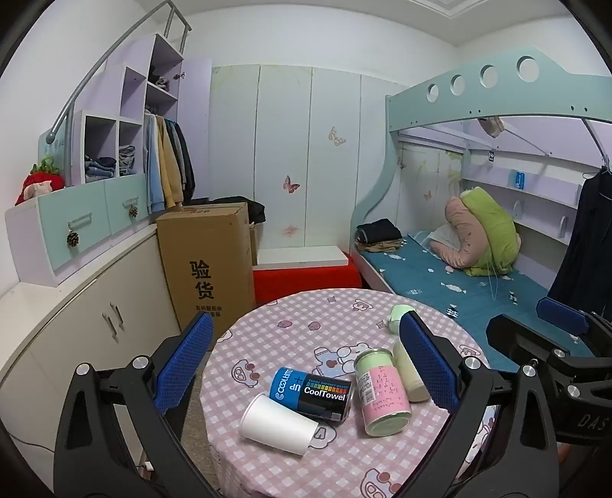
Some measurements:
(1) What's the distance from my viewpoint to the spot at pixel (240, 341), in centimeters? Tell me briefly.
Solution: Along the camera's viewing axis, the spot at pixel (240, 341) is 45.0 cm out.
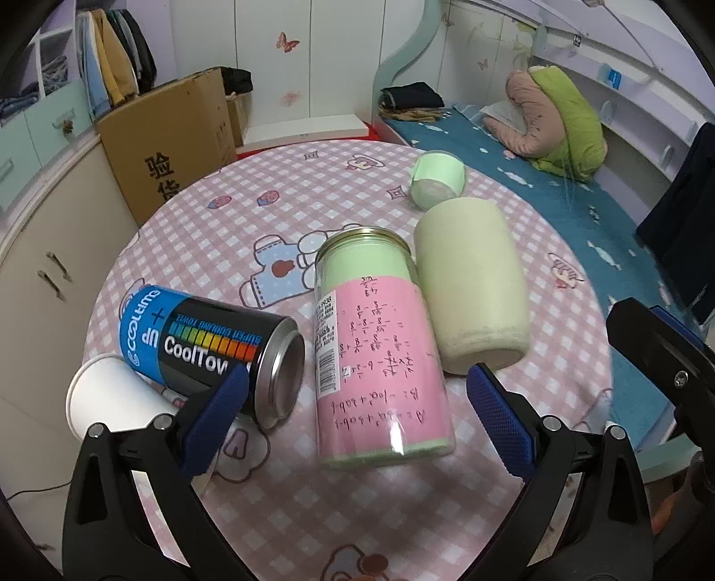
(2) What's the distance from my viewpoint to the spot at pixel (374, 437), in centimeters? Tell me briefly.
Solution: Along the camera's viewing axis, the spot at pixel (374, 437) is 9.6 cm out.
